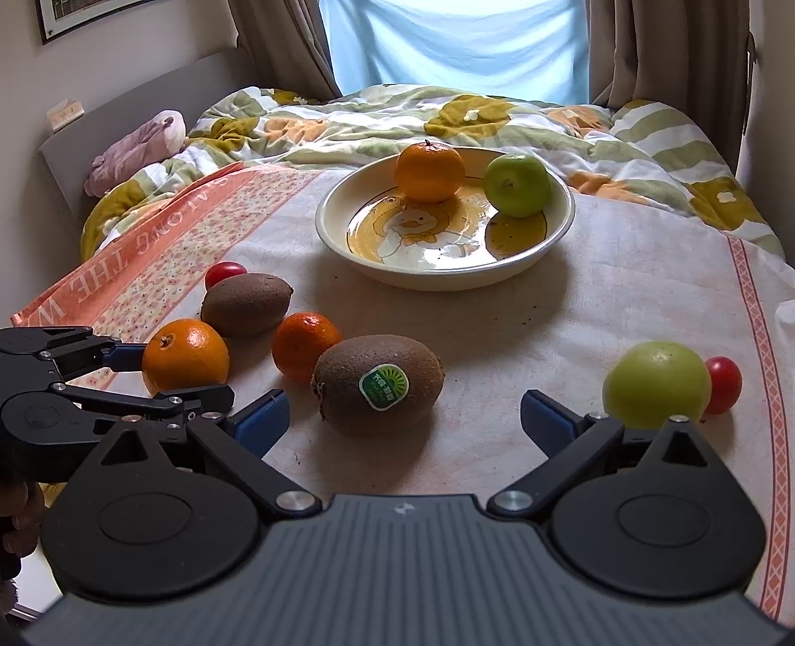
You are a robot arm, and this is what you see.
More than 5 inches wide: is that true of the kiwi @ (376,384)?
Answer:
No.
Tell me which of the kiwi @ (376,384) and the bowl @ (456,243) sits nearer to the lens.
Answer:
The kiwi.
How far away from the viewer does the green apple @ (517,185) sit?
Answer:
Approximately 10.3 inches.
